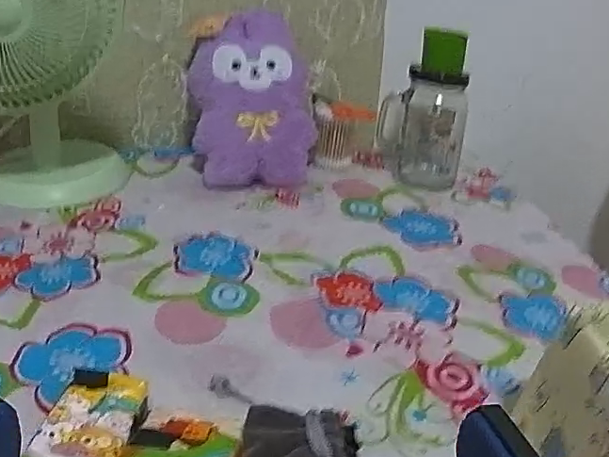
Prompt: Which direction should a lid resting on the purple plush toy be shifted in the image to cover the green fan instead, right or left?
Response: Left.

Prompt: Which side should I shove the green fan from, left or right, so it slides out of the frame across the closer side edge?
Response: Right.

